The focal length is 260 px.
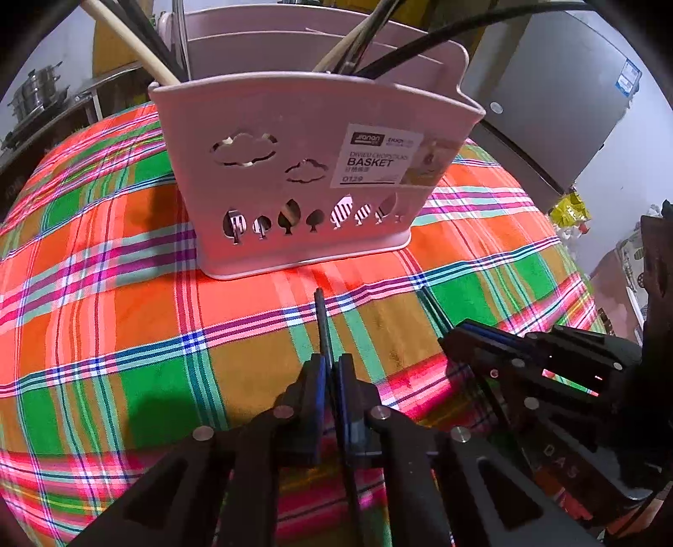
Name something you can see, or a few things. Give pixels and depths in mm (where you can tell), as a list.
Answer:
- thin black chopstick (322,324): 132 mm
- plaid tablecloth (125,328): 110 mm
- pale wooden utensil (130,43)
- pink basket (303,180): 105 mm

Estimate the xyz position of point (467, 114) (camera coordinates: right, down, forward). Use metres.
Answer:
(0.061, -0.083, 0.085)

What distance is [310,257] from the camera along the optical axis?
0.504 ft

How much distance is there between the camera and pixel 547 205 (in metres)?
0.760

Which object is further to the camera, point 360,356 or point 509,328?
point 509,328

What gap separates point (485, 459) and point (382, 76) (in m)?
0.128

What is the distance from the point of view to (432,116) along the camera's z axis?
8.5cm

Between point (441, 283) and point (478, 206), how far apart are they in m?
0.123

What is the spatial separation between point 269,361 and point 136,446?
91 mm

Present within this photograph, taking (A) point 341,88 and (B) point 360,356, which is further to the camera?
(B) point 360,356

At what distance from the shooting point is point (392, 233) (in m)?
0.166

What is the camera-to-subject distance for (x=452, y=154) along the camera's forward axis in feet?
0.364

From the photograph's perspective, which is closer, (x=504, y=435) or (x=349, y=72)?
(x=349, y=72)

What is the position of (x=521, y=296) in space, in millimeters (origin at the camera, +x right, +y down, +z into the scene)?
(161, 2, 179)

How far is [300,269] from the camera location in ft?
0.505

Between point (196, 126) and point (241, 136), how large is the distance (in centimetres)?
1.7

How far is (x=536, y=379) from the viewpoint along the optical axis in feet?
0.278

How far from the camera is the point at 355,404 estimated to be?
3.33 inches
